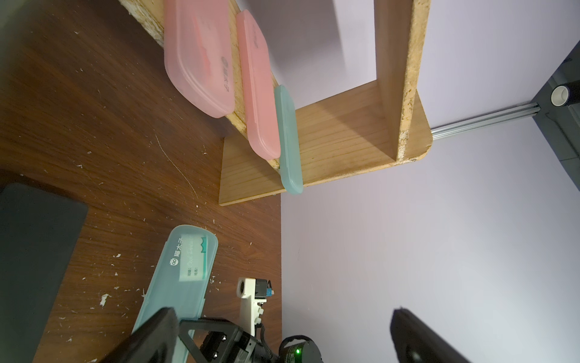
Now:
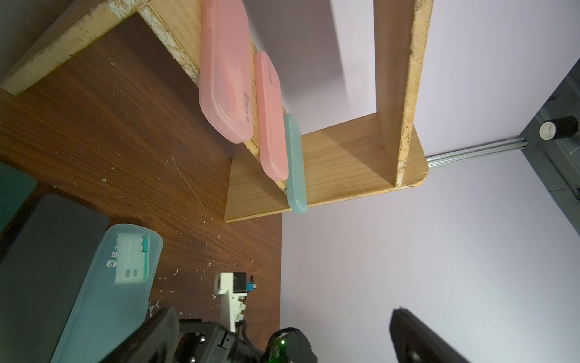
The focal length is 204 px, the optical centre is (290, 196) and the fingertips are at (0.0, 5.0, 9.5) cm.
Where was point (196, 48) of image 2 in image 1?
[158, 1]
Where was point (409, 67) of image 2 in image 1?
[413, 13]
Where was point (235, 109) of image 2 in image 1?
[210, 77]
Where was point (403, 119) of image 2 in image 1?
[405, 81]
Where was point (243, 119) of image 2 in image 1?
[222, 89]
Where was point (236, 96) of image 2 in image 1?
[211, 61]
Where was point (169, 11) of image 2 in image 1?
out of view
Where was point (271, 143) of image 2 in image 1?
[259, 117]
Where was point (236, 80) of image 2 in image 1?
[210, 42]
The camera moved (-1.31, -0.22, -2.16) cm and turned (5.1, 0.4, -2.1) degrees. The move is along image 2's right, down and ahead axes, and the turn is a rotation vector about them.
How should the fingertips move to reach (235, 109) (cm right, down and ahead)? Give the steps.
In image 1: (210, 77)
Lens distortion: small
With the camera's turn undone = (210, 77) rotated by (-5.1, -0.4, 2.1) degrees = (216, 97)
Disparity in x = 216 - 235 = -19 px
Pixels from centre = 216 - 290 = -74 px
Depth = (focal length * move right - pixels from centre * move ahead) / disparity = (204 * (-1.31) - (-74) * (-2.16)) / (-19) = (-267.24 - 159.84) / (-19) = -427.08 / (-19) = 22.5 cm
Right of the camera ≈ -6.1 cm
Down from the camera ≈ -9.0 cm
Offset = (right, down, depth) - fingertips = (-6.1, -9.0, 22.5) - (0.0, 5.0, 9.5) = (-6.1, -14.0, 13.0) cm
Between the fingers? no
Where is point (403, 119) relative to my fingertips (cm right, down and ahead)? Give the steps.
In image 1: (405, 81)
Lens distortion: small, but non-square pixels can throw off triangulation
Depth ≈ 26.4 cm
Right of the camera ≈ 14.6 cm
Down from the camera ≈ -9.4 cm
Offset = (right, down, depth) - fingertips = (14.6, -9.4, 26.4) - (0.0, 5.0, 9.5) = (14.6, -14.4, 16.9) cm
Between the fingers? no
